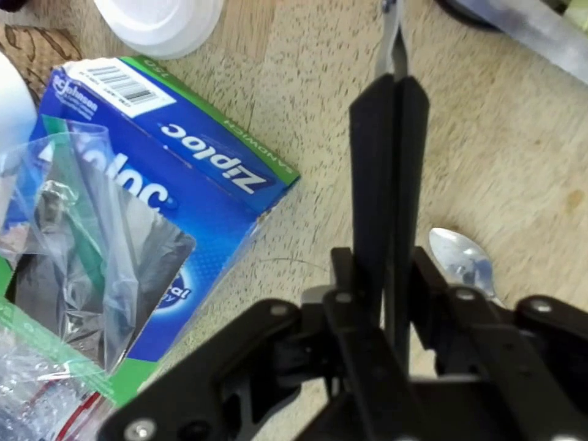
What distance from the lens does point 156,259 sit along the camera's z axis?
251 millimetres

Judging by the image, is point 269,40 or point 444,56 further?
point 269,40

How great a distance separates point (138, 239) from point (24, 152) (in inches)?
2.92

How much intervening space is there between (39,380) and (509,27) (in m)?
0.378

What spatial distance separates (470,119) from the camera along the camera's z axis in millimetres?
250

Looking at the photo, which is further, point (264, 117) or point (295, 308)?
point (264, 117)

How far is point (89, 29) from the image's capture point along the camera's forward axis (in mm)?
295

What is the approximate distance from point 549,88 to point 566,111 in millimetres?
15

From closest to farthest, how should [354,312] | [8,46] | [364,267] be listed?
[354,312]
[364,267]
[8,46]

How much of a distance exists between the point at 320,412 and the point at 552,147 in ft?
0.722

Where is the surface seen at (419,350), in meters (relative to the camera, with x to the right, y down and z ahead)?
(0.089, 0.091, 0.316)

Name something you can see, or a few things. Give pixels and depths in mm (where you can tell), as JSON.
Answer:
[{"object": "clear bag", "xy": [113, 269]}, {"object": "Ziploc box", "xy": [208, 227], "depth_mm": 233}]

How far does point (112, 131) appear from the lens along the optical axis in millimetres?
230

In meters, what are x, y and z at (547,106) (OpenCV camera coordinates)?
(0.134, -0.060, 0.237)

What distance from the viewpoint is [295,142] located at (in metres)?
0.284

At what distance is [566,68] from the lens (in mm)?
209

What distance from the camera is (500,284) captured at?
28.1cm

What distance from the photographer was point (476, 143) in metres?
0.253
